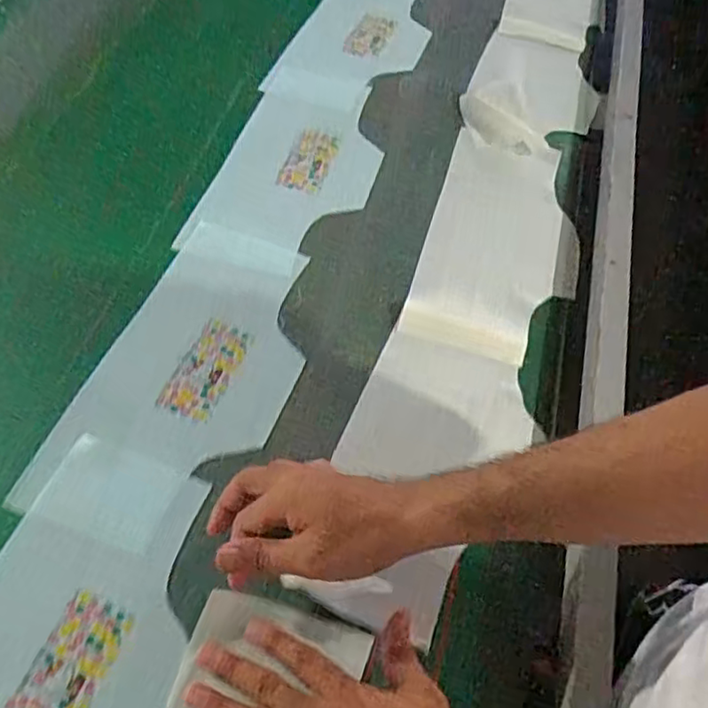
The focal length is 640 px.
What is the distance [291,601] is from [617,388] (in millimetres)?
562

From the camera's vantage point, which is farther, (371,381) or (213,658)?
(371,381)

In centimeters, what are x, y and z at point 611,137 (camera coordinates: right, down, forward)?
(35.2, -29.6, 87.7)

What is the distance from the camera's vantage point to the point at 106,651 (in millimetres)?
450

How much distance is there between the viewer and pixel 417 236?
2.209ft

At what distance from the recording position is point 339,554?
402 mm

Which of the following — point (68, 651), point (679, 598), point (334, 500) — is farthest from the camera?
point (679, 598)

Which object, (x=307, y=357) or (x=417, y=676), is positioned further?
(x=307, y=357)

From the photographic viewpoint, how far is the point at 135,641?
455 mm

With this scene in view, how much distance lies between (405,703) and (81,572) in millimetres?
251

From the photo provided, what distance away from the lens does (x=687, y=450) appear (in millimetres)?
353

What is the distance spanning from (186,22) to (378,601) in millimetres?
974

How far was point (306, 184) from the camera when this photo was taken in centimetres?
72.7

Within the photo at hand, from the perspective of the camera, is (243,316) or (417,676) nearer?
(417,676)

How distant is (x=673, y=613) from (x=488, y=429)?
0.21 m

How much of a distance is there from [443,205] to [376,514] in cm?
40.2

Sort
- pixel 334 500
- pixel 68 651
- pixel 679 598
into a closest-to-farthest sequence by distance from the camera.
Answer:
pixel 334 500
pixel 68 651
pixel 679 598

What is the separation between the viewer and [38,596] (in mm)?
464

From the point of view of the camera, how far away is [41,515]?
0.49 meters

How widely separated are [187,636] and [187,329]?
0.902ft

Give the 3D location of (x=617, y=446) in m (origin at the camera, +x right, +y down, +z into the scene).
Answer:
(0.151, 0.053, 0.369)

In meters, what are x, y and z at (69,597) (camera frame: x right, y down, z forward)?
(-0.207, 0.177, 0.467)

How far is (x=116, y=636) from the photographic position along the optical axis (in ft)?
1.50
